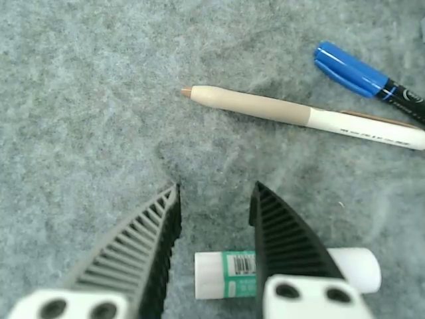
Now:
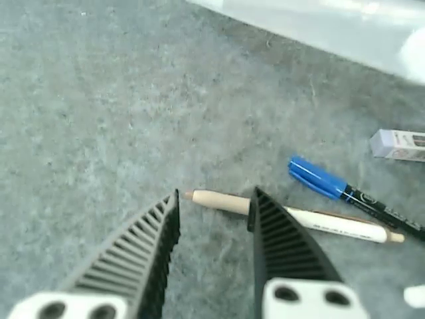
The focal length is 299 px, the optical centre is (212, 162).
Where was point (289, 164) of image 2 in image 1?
[316, 52]
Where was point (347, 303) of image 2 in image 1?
on the gripper
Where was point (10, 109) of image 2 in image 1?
out of view
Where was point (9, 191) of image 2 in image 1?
out of view
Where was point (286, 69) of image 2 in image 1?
out of view
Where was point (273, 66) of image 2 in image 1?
out of view
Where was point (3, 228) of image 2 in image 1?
out of view
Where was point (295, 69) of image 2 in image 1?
out of view
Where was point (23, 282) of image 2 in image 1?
out of view
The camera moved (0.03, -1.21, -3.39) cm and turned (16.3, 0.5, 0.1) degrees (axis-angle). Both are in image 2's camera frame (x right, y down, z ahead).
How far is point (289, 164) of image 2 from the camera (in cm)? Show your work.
Same point in image 1: (316, 52)
Lens distortion: small
Corrected for the turn = (316, 52) rotated by (-16.3, -0.5, -0.1) degrees = (307, 142)
Disparity in y = 142 − 164 = -22 px
Pixels from centre = 142 − 162 = -20 px
Depth = (focal length × move down − pixels from centre × move ahead) / disparity = (299 × (-1.21) − (-20) × (-3.39)) / (-22) = (-361.79 − 67.8) / (-22) = -429.59 / (-22) = 19.5 cm
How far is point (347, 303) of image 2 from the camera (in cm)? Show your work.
Same point in image 1: it moves with the camera, so can't triangulate
Depth by eye ≈ 7.4 cm
